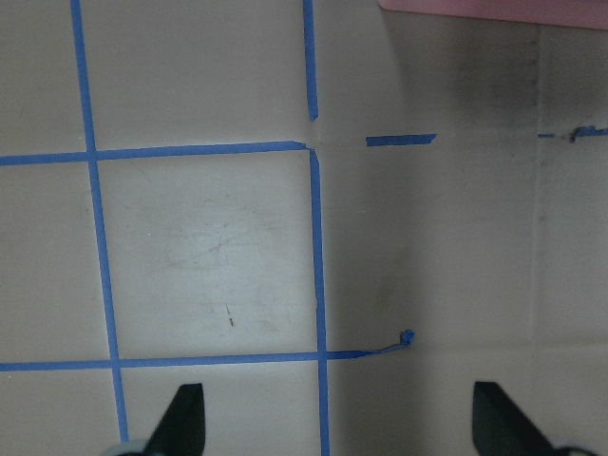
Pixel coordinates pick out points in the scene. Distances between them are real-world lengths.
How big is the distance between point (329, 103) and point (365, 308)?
0.757 ft

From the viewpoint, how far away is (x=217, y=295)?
50.0 cm

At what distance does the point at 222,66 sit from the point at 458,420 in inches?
19.02

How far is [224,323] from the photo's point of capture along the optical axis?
505mm

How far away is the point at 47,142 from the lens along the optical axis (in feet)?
1.56

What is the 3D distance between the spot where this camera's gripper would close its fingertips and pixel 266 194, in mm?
340

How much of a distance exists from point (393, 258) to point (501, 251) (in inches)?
4.69

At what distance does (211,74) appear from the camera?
46.3 centimetres

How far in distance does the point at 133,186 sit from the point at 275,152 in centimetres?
16.1

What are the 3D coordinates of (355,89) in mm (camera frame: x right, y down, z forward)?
(50, -145, 463)

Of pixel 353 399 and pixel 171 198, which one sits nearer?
pixel 171 198

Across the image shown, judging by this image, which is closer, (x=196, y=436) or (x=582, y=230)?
(x=196, y=436)

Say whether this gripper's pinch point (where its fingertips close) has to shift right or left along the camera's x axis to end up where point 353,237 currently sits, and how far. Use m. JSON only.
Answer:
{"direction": "right", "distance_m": 0.039}

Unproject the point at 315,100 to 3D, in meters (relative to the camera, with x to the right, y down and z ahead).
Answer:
(0.008, -0.135, 0.465)

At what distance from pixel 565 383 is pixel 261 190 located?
0.42m

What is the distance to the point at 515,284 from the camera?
494 millimetres

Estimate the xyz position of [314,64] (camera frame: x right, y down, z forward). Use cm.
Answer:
(0.7, -17.1, 46.0)

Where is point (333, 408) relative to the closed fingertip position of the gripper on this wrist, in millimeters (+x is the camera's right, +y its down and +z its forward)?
(19, 157, 359)

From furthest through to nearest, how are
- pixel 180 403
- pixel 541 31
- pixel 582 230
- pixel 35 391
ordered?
pixel 35 391 > pixel 582 230 > pixel 541 31 > pixel 180 403

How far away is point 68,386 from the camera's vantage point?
52.0 centimetres

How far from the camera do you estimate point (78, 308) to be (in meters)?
0.51

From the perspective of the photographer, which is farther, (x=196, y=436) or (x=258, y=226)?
(x=258, y=226)

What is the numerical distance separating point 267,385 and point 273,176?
0.24 m

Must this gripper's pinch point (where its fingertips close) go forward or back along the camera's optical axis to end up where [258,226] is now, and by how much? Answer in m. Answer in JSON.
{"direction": "forward", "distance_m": 0.327}

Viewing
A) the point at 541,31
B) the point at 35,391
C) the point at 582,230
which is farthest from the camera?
the point at 35,391

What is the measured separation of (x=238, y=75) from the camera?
0.46 meters

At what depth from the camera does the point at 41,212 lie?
488 millimetres
